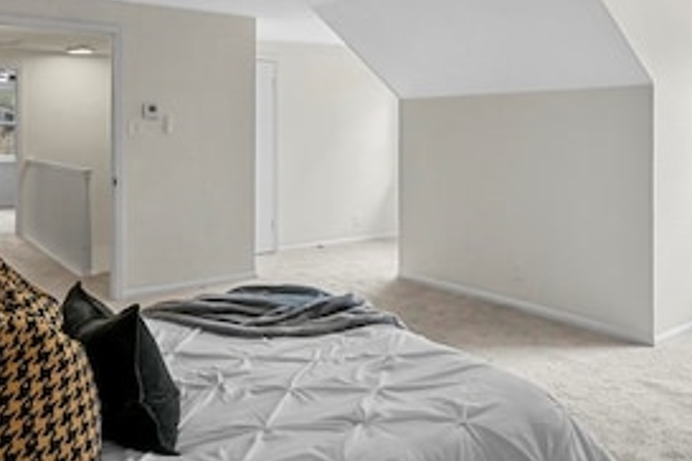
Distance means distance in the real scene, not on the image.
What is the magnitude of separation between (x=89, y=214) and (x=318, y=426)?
4.83m

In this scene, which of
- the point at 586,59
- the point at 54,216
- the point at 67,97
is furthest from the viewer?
the point at 67,97

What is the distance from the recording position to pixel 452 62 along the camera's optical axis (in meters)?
5.12

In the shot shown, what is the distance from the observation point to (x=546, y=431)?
186 cm

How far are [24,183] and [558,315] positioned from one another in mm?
6255

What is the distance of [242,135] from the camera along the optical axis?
5896 mm

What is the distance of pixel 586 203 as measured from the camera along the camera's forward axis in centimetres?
463

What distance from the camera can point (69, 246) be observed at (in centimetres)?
660

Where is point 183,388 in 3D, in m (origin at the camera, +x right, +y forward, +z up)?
(-0.45, 2.09, -0.43)

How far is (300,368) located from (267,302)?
644 mm

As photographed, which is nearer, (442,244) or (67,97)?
(442,244)

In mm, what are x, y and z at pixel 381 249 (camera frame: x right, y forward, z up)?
(412, 7813, -157)

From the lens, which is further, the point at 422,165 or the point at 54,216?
the point at 54,216

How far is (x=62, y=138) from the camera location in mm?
8563

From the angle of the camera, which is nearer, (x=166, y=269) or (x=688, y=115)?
(x=688, y=115)

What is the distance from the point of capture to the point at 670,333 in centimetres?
444

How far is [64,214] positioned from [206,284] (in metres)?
1.84

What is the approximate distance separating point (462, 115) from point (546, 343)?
6.57 feet

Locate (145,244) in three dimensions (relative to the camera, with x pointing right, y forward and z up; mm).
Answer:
(-1525, 5515, -63)

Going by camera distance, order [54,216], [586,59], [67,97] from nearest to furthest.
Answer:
[586,59] → [54,216] → [67,97]

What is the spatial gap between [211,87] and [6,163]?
6173mm

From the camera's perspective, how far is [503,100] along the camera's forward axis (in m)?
5.17

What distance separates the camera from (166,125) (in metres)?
5.49
